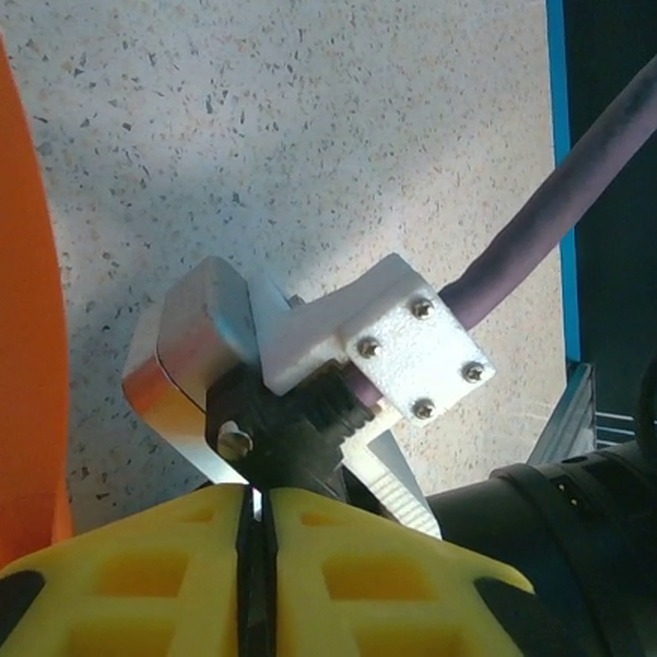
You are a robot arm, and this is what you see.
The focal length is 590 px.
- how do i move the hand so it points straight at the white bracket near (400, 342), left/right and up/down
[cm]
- 2.0 cm right; 2.9 cm up
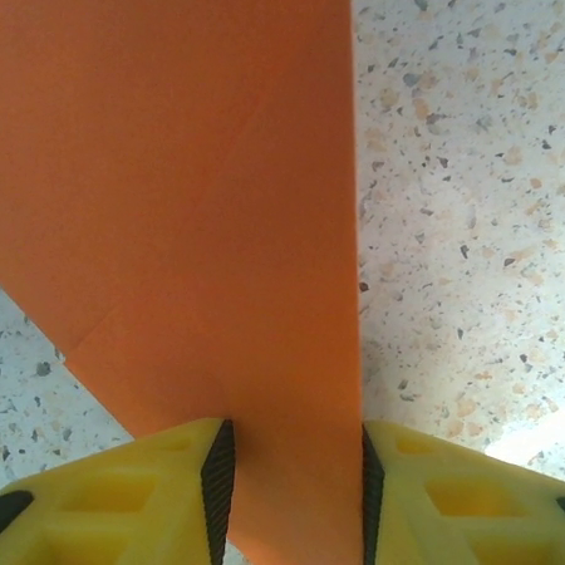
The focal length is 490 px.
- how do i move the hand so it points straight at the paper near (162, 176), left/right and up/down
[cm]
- 2.8 cm left; 4.3 cm up
